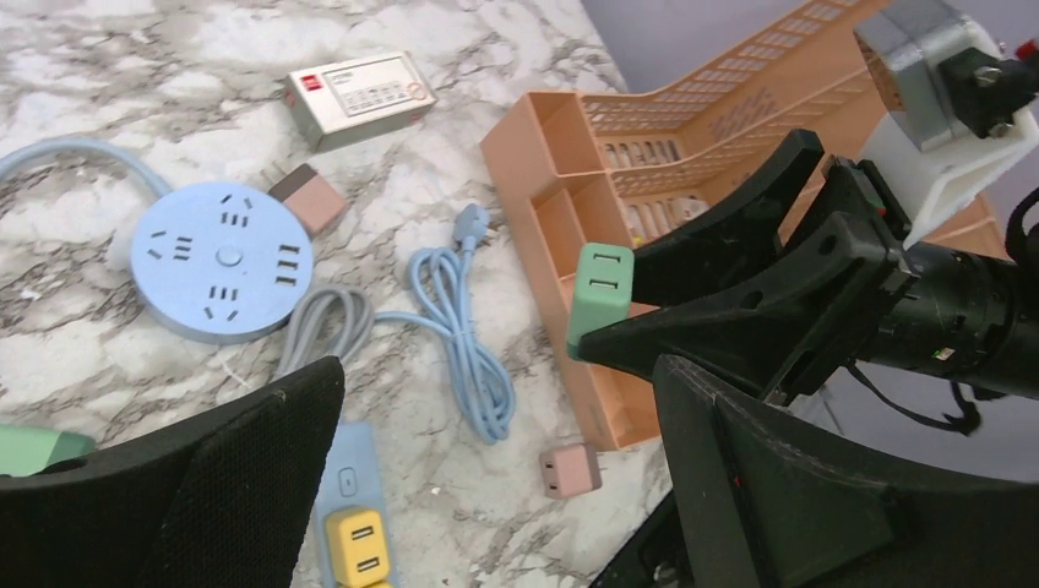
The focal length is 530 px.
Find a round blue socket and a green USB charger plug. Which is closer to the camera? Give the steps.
Round blue socket: at (222, 254), depth ≈ 35.1 cm
Green USB charger plug: at (600, 306), depth ≈ 23.3 cm
Compare the depths: 23.3 < 35.1
Closer: green USB charger plug
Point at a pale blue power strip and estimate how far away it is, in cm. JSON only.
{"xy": [352, 483], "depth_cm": 35.6}
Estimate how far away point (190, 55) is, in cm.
40.5
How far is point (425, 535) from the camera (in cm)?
40.1
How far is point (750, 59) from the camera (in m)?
0.558
